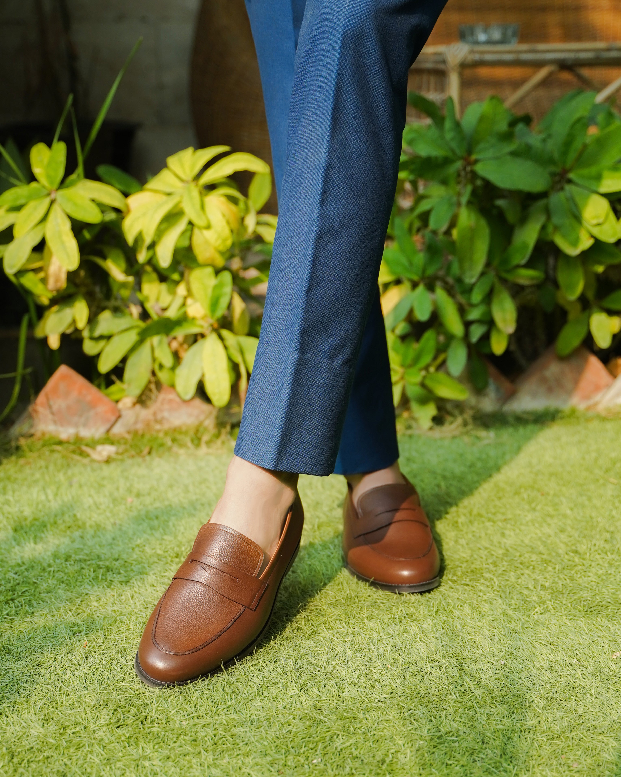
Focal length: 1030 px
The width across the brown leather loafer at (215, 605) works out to 9.4 cm.
